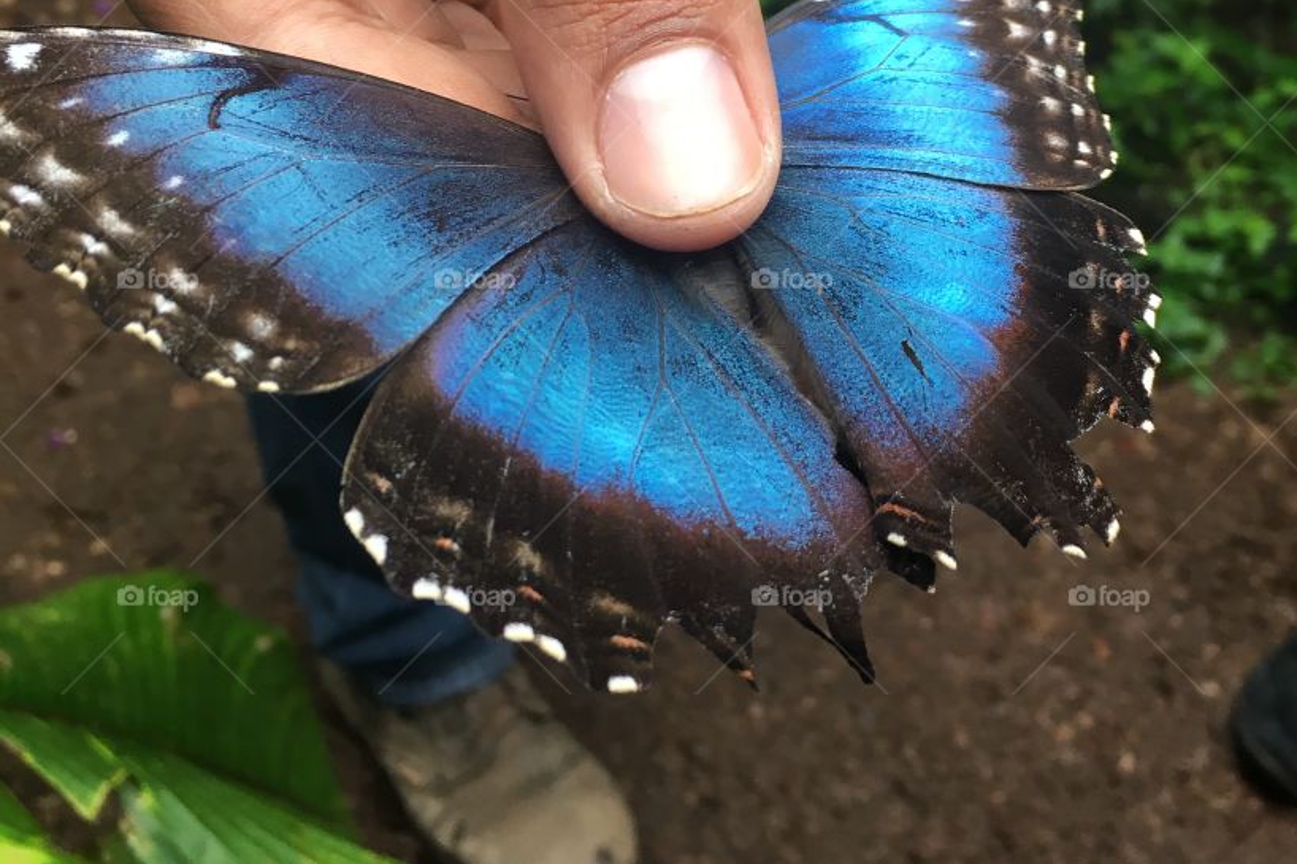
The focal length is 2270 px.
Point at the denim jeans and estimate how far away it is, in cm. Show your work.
Position in the image: (346, 568)
Endpoints: (268, 401), (432, 696)
Span in the image = √((432 − 268)² + (696 − 401)²) = 338 px
Physical span ≈ 20.5 cm
Depth = focal length × physical span / span in the image = 2270 × 20.5 / 338 = 137.7 cm
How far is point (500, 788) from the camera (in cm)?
140.6
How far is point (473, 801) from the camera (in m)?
1.404
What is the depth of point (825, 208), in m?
1.021
